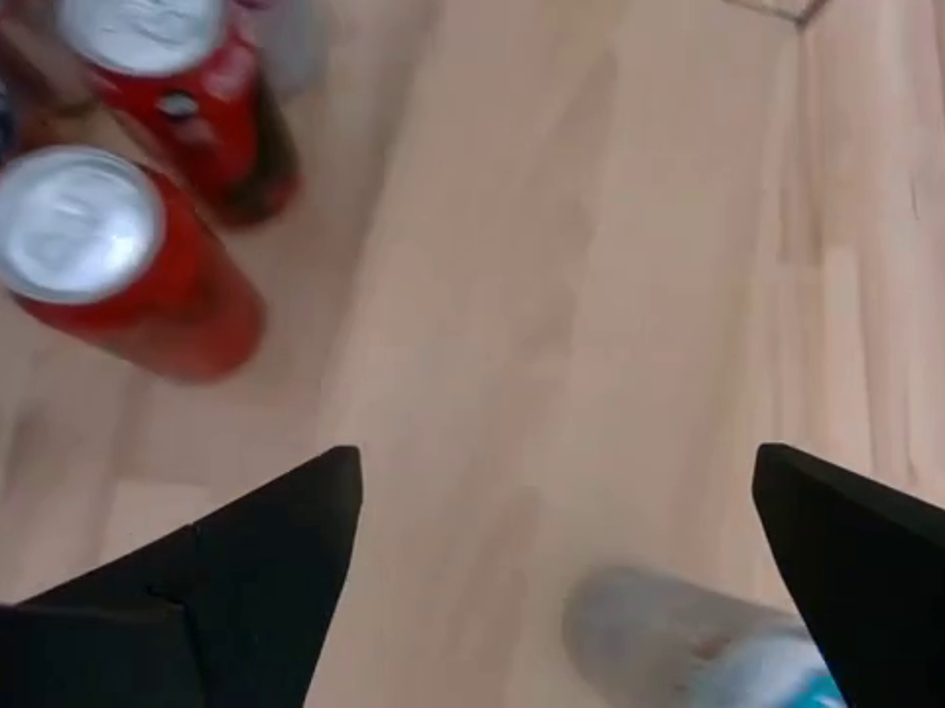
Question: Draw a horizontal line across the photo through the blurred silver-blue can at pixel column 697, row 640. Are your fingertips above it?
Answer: Yes.

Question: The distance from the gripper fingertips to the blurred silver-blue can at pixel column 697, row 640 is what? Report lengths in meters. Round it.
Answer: 0.09 m.

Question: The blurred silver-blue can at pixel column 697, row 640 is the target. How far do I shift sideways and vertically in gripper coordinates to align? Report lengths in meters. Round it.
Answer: 0.04 m right / 0.07 m down.

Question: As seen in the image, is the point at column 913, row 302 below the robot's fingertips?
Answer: No.

